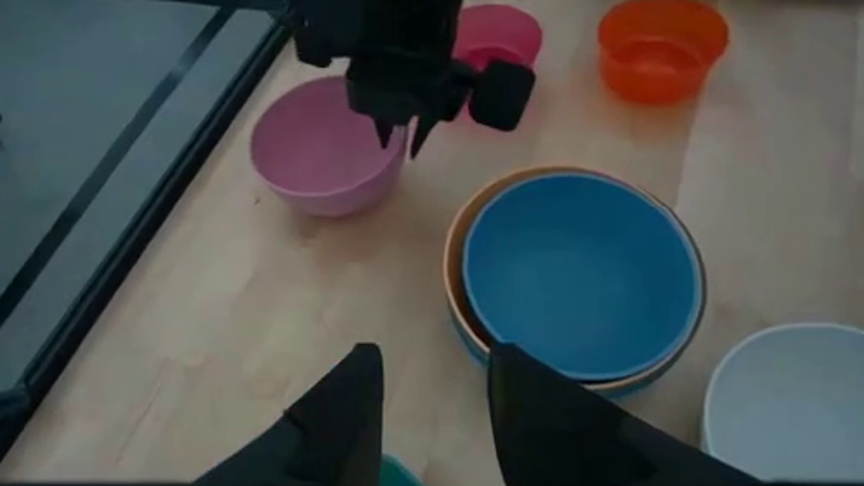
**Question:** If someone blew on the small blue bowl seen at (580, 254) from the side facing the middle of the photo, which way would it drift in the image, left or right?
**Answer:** right

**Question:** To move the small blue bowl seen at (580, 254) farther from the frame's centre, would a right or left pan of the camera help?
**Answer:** left

